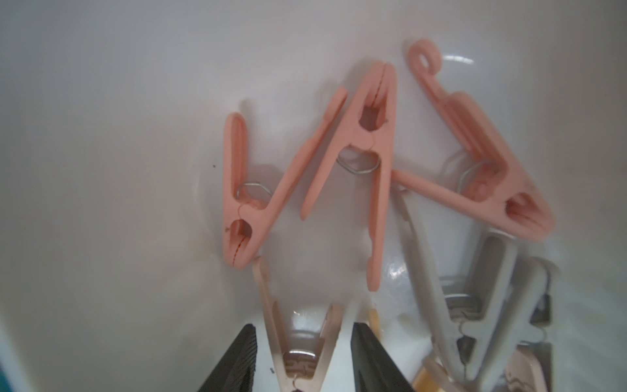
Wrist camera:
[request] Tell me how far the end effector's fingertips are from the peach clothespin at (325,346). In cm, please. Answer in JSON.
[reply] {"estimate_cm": 1.6}
